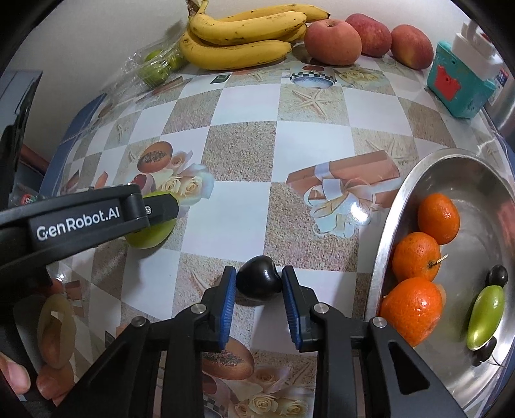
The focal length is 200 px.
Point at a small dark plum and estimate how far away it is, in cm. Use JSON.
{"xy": [258, 280], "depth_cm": 11.2}
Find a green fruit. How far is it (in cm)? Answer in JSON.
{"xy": [153, 235], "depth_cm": 13.3}
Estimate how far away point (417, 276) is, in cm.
8.4
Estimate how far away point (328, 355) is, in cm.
5.1
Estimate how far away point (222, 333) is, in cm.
6.9
